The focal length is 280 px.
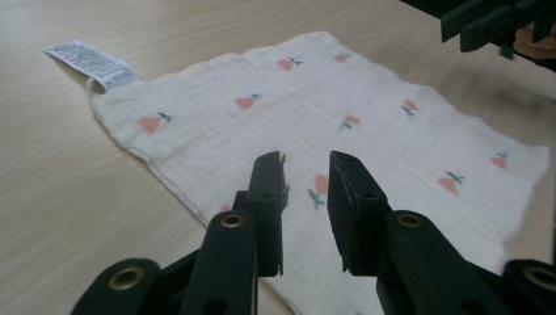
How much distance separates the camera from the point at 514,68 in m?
0.437

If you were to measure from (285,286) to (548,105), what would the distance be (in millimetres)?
442

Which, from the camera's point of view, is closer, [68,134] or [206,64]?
[68,134]

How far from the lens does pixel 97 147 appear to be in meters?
0.190

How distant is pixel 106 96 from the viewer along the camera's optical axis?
222 mm

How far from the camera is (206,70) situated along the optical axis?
0.885 ft

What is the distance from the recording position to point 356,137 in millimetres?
252

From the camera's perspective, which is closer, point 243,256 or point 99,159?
point 243,256

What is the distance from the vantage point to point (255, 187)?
0.082m

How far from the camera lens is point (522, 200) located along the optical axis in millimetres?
241

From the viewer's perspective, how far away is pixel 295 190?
0.202 m

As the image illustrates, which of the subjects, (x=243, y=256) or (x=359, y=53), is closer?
(x=243, y=256)

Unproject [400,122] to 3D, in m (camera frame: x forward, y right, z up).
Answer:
(0.280, 0.123, 0.034)

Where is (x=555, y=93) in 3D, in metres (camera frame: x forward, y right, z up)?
(0.407, 0.402, 0.091)

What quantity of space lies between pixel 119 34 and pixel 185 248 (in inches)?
9.21

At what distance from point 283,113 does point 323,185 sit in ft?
0.259

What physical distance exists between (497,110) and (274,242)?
381 mm

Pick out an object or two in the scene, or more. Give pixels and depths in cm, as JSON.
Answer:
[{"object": "cloth", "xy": [328, 112], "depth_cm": 26.7}]
